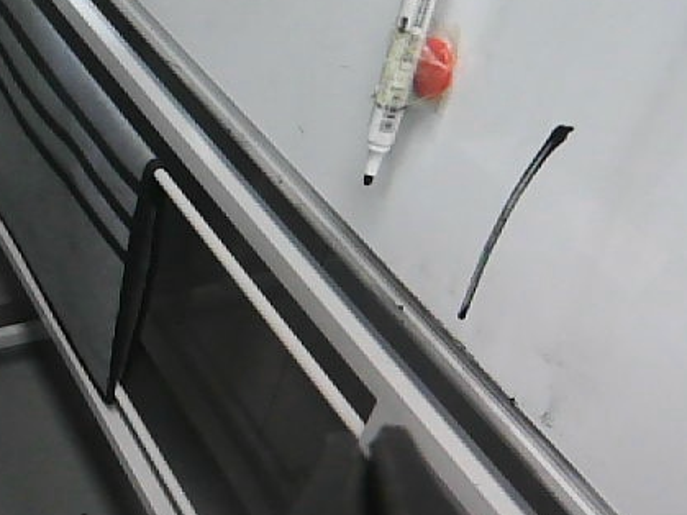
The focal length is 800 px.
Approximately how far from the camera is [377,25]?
0.410 metres

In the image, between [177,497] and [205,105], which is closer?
[205,105]

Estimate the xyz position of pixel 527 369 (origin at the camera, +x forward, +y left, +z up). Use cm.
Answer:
(37.0, -8.6, -5.2)

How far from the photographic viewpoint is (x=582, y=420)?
350 mm

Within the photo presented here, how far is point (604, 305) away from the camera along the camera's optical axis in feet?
1.084

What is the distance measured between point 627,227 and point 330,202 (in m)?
0.195

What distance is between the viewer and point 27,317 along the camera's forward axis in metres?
1.301

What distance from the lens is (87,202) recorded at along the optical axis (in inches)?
29.33

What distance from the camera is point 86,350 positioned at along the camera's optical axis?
821 mm

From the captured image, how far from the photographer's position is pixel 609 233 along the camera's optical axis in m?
0.322

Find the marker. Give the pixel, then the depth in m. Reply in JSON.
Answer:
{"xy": [402, 45], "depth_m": 0.390}

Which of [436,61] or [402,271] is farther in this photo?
[402,271]

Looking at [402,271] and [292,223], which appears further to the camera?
[292,223]

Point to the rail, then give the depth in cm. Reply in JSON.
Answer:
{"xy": [338, 248], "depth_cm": 46.5}

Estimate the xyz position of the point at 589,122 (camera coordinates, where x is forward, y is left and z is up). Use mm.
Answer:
(322, -99, 54)

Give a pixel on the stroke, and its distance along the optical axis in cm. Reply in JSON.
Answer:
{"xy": [502, 222], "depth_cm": 36.6}

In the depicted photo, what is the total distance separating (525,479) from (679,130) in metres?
0.185

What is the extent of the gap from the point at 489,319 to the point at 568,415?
0.058m

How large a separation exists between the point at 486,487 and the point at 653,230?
0.166m

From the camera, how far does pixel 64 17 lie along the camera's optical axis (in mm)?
710
